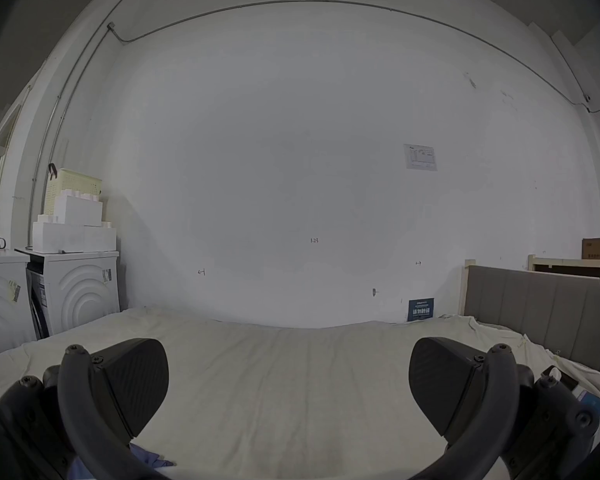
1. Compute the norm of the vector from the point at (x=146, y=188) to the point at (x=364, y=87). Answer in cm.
That's roughly 160.1 centimetres.
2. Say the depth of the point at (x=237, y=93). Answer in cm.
120.8 centimetres from the camera.
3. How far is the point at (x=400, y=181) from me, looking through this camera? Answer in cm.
That's 117.1 centimetres.
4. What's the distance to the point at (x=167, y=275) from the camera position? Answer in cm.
I'd estimate 119.2 centimetres.
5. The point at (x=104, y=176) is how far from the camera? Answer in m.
Approximately 1.226 metres.
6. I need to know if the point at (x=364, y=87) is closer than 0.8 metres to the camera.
no
